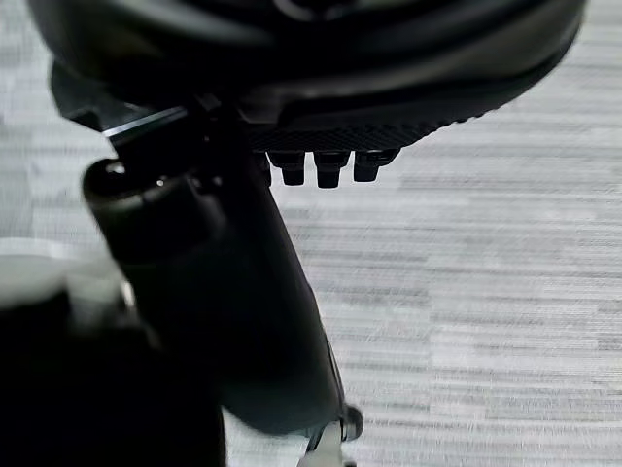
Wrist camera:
(1) The point at column 390, row 386 is it farther from camera than the point at column 37, row 90? Reply YES or NO.
Solution: NO
(2) The point at column 573, row 434 is it farther from camera than the point at column 49, row 153? Reply YES or NO.
Solution: NO
(3) Give the depth of the point at column 397, row 381 relative to the camera. (Unit: centimeters)
Solution: 61.9
(4) the depth at the point at column 502, row 118? (Unit: centimeters)
Solution: 64.1
(5) Work out how far the point at column 536, row 316 is from the camera's viewpoint. (Unit: centimeters)
Solution: 61.3
(6) If I drew a straight line from the point at column 49, row 153 to the point at column 573, row 434, how long would it be? (Unit: centimeters)
Solution: 135.2
